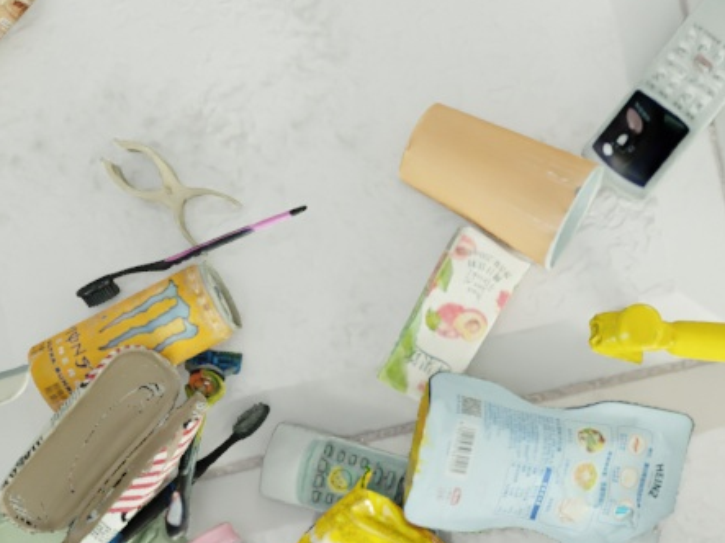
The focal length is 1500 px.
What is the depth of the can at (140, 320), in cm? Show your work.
Edge pixels: (36, 387), (229, 290)
Real size: about 15.3 cm
Apparent size = sqrt((229 - 36)^2 + (387 - 290)^2) = 216 px
Distance = focal length * real size / apparent size = 1500 * 15.3 / 216 = 106.2 cm
